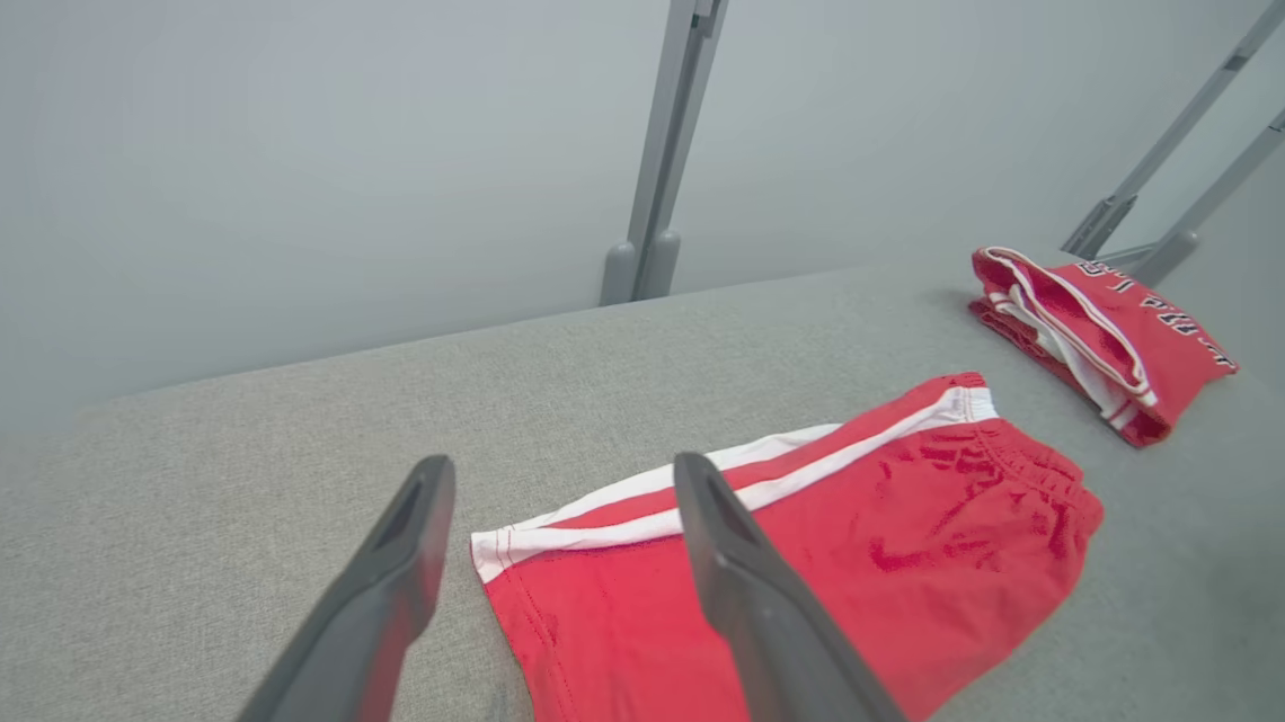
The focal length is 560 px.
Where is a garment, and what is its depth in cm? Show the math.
Location: (1113, 339)
Opposite edges: (999, 247), (1189, 403)
Span in pixels = √((1189 - 999)² + (403 - 247)²) = 246 px
Actual span ≈ 17.8 cm
Depth = focal length × actual span / span in pixels = 560 × 17.8 / 246 = 40.5 cm
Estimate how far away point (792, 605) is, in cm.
7.1
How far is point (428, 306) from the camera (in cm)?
66.9
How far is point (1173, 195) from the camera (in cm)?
99.1
